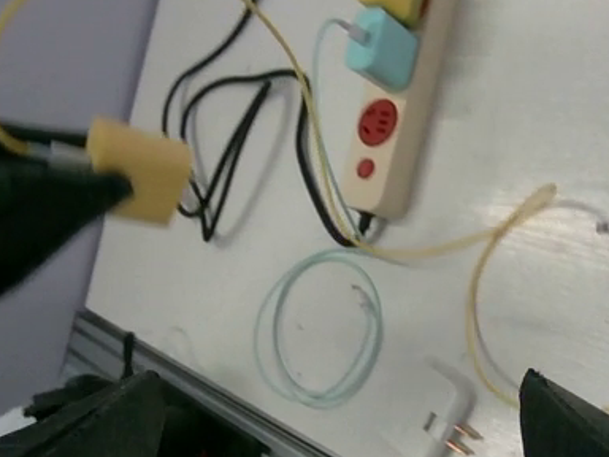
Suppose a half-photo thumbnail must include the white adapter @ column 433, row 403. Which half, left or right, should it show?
right
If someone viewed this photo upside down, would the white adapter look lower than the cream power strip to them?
no
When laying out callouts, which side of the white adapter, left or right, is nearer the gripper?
left
